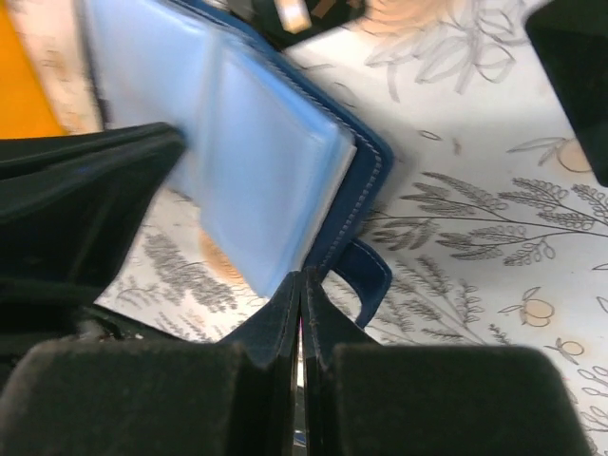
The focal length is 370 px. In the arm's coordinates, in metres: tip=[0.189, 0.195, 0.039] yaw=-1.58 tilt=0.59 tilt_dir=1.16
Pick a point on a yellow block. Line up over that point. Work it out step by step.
Yellow block: at (26, 114)
Where the gripper would land: (312, 267)
Offset right in the picture ≈ -0.203 m
Offset up in the picture ≈ 0.027 m
Picture right, in the arm's axes = (cos(yaw), sin(yaw)) = (cos(-1.58), sin(-1.58)) = (-0.009, -1.000)
Picture up, in the arm's axes = (-sin(yaw), cos(yaw)) = (1.000, -0.009)
Move = offset right × picture right + offset up × picture up = -0.203 × (-0.009, -1.000) + 0.027 × (1.000, -0.009) = (0.029, 0.203) m
New position = tip + move = (0.189, 0.195) + (0.029, 0.203) = (0.218, 0.398) m
Distance to move = √(0.029² + 0.203²) = 0.205 m
Lined up already (within 0.02 m)? 0.205 ≥ 0.02, so no
